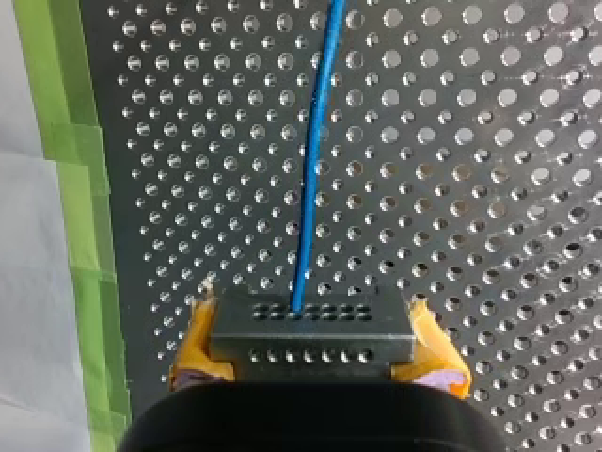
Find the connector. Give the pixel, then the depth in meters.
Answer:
[313, 328], 0.113 meters

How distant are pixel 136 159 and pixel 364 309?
293 millimetres

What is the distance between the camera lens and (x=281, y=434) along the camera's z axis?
0.250 feet

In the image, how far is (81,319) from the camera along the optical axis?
441 millimetres

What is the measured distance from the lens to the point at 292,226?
360 mm

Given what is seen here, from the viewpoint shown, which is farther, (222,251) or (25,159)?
(25,159)

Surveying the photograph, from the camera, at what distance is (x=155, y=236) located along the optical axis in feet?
1.291

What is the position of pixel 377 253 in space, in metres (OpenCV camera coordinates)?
(0.046, 0.017, 0.344)

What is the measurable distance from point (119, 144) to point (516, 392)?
11.74 inches

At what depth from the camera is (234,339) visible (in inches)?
4.39

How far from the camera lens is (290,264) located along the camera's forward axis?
0.366 meters

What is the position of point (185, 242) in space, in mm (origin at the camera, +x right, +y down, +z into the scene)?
(-79, 11, 388)

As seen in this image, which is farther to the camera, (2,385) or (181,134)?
(2,385)

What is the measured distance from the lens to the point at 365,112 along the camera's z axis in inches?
12.57

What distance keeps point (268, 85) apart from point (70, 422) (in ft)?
1.137

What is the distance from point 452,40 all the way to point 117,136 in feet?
0.715

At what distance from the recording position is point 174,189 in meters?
0.377

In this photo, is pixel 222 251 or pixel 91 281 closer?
pixel 222 251
